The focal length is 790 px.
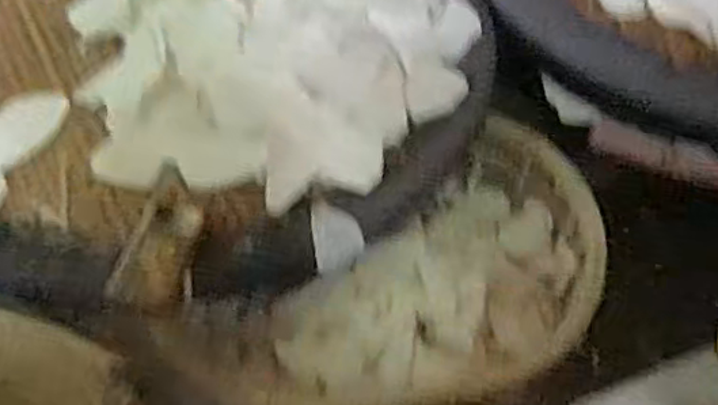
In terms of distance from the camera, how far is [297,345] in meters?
0.977

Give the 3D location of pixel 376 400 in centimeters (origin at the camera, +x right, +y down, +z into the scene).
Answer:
(1.9, 21.9, 93.2)

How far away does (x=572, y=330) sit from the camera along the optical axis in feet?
3.135

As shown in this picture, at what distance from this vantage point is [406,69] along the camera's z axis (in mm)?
1068

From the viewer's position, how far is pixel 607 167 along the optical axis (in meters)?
1.117

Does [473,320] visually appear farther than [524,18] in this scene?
No

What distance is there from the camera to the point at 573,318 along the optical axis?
0.962 meters

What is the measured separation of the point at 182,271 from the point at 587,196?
1.711 ft

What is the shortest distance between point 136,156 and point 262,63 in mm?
200

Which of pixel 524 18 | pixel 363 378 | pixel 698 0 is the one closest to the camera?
pixel 363 378

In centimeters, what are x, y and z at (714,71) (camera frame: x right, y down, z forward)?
(45.8, -17.2, 101.4)

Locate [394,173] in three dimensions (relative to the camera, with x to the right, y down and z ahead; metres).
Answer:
(0.044, -0.041, 1.002)

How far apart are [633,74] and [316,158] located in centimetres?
45.7

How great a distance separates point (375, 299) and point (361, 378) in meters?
0.090

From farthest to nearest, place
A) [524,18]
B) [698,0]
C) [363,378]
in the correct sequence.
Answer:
[524,18] → [698,0] → [363,378]

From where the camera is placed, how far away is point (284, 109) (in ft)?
3.217

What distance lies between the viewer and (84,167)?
3.268 feet

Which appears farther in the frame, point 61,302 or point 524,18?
point 524,18

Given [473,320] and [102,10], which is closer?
[473,320]

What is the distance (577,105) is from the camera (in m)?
1.118

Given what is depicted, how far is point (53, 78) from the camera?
109.0cm

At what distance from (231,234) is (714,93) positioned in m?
0.642

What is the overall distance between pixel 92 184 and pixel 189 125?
0.140 metres
